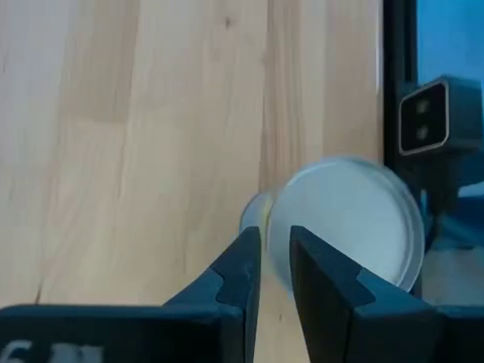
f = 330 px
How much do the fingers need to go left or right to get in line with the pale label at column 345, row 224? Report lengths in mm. 32 mm right
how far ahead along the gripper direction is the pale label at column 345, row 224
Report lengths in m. 0.024 m
